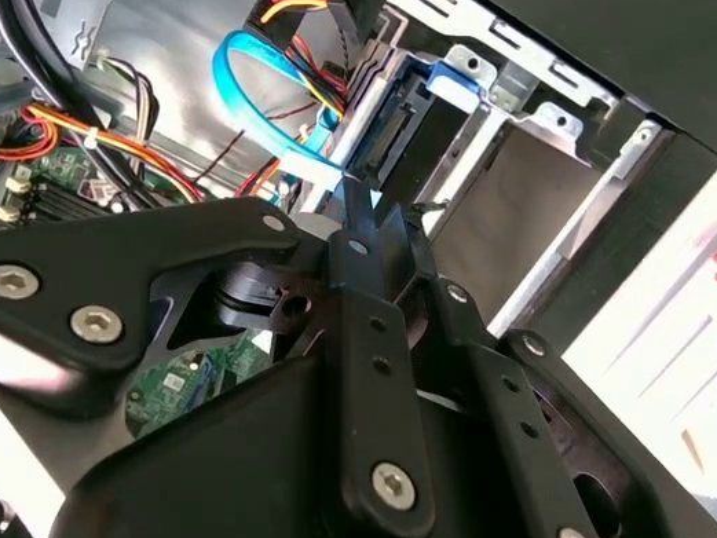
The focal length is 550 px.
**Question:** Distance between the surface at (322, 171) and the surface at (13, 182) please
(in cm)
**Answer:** about 22.2 centimetres

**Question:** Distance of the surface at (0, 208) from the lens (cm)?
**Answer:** about 30.3 centimetres

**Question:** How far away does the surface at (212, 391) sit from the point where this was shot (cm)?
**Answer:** about 34.1 centimetres

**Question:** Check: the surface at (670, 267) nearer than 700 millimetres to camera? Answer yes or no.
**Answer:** yes

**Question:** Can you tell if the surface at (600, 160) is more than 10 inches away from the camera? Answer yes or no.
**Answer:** no

